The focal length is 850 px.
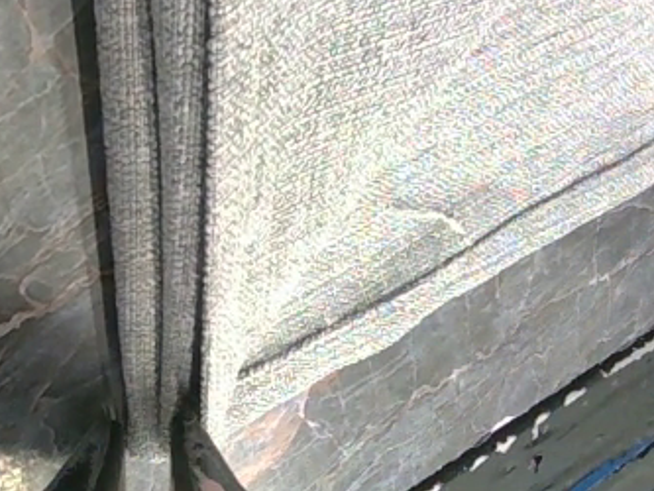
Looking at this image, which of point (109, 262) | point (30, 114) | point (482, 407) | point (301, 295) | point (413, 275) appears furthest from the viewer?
point (482, 407)

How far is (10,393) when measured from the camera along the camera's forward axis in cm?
12.4

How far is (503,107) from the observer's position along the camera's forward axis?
0.591ft

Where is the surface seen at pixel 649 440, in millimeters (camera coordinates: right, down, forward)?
(125, 78, 361)

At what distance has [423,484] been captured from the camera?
247mm

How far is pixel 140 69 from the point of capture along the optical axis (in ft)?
0.377

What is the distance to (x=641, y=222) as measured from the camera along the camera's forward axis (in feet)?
0.849

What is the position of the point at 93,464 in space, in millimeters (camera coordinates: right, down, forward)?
(-32, 30, 113)

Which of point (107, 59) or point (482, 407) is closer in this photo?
point (107, 59)

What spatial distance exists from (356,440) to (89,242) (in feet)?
0.344

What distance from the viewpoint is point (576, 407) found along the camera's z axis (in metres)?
0.296

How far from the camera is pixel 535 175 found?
7.98 inches

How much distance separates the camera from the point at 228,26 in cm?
12.1

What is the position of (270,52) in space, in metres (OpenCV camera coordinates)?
(-0.009, -0.028, 0.130)

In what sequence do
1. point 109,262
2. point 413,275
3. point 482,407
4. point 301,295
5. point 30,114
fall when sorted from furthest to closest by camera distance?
point 482,407
point 413,275
point 301,295
point 109,262
point 30,114

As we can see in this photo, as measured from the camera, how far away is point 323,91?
0.142 meters

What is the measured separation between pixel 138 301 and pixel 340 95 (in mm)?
47

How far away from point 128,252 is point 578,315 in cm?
16.8

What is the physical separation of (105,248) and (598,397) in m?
0.226

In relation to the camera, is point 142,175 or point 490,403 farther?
point 490,403

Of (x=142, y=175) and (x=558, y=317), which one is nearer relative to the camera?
(x=142, y=175)

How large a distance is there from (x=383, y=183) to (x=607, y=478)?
0.231 metres

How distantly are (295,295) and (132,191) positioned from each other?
48mm
